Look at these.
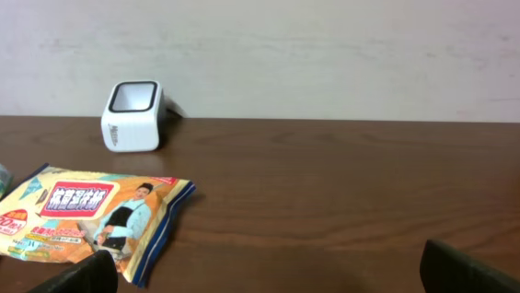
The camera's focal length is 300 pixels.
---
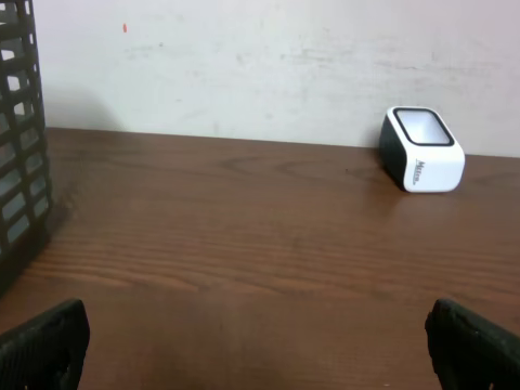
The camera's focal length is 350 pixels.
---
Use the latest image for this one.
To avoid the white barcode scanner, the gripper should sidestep left.
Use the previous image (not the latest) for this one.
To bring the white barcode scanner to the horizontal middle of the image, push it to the right.
